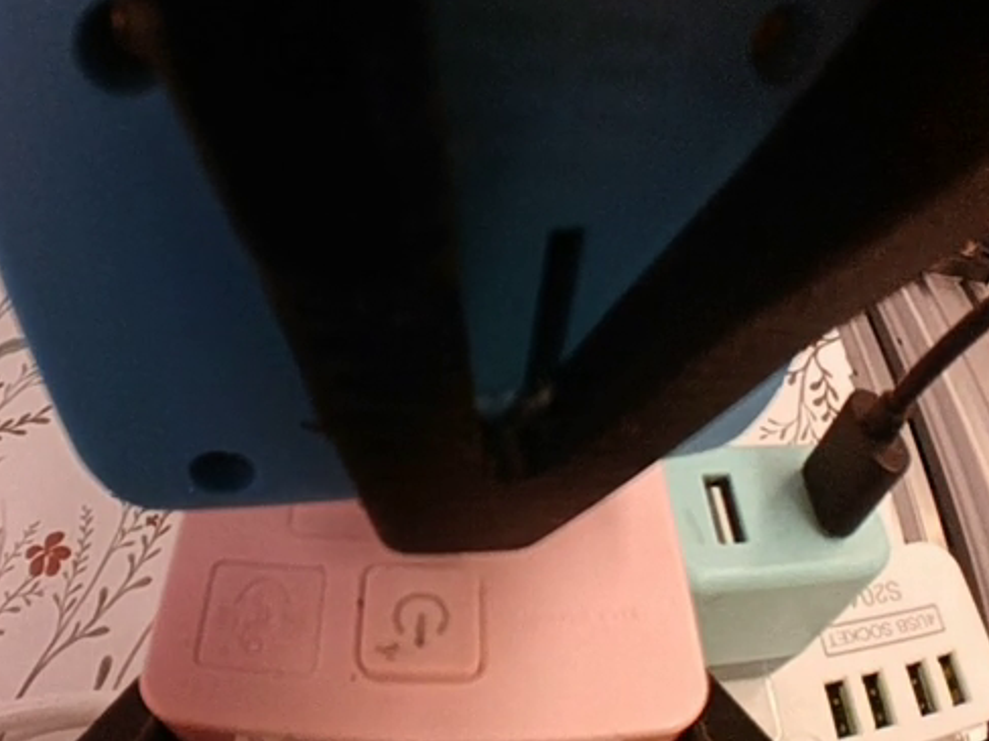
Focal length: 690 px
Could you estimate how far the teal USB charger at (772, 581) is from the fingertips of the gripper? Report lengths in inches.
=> 2.0
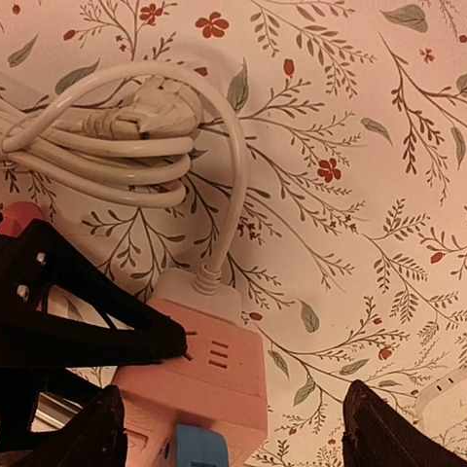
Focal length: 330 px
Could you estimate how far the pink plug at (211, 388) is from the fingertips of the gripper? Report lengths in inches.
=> 0.9
